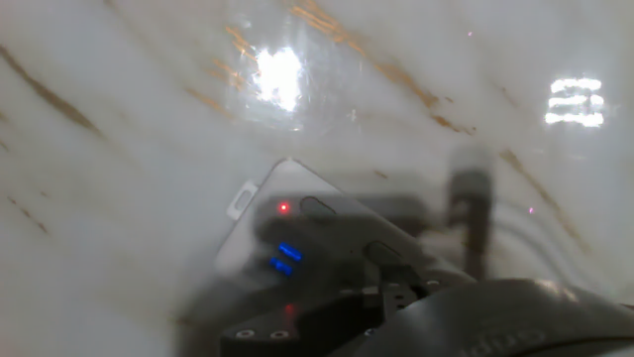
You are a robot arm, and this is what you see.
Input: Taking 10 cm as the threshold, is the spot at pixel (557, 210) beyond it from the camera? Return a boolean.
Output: true
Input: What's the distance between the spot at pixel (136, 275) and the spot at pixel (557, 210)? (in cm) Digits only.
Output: 25.0
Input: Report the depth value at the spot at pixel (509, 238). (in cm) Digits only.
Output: 27.1
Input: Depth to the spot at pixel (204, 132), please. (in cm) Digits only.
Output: 25.0
